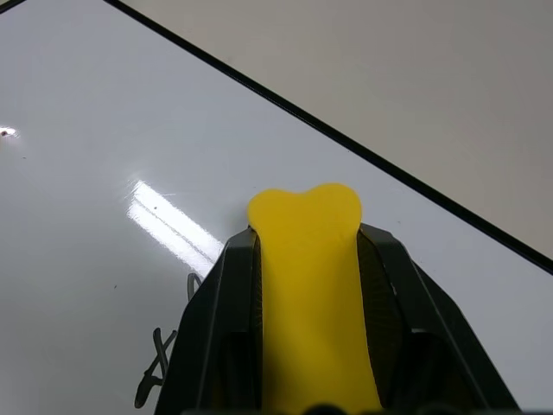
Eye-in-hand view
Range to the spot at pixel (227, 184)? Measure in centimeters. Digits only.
12.8
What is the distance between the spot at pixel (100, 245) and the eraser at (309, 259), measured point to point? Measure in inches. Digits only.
3.0
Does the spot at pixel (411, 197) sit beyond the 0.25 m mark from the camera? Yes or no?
no
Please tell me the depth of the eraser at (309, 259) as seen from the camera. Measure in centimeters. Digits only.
9.3
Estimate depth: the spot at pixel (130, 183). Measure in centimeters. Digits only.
12.9
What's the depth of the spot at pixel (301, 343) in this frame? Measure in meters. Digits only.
0.086
